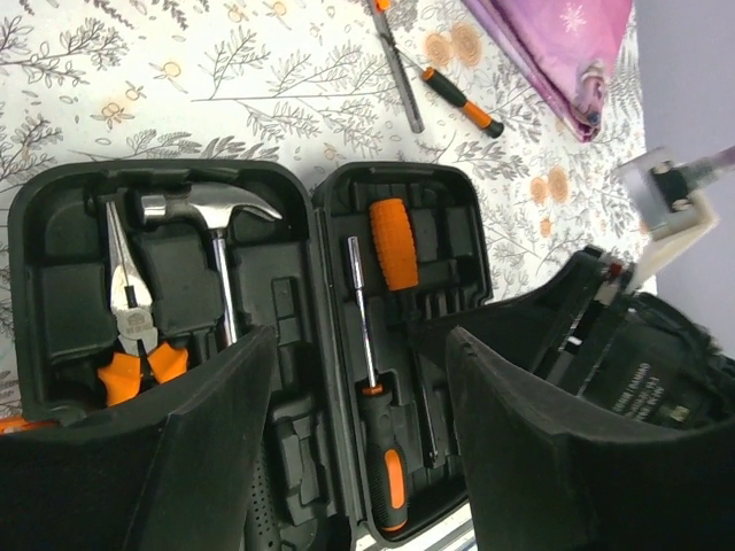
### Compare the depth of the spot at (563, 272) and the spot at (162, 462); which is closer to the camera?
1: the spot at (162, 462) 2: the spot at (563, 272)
1

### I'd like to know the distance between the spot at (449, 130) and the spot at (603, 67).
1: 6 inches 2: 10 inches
2

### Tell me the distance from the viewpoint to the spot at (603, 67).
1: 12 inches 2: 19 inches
2

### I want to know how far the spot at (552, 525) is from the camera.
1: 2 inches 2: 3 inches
2

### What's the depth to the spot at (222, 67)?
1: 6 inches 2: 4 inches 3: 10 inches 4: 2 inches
3

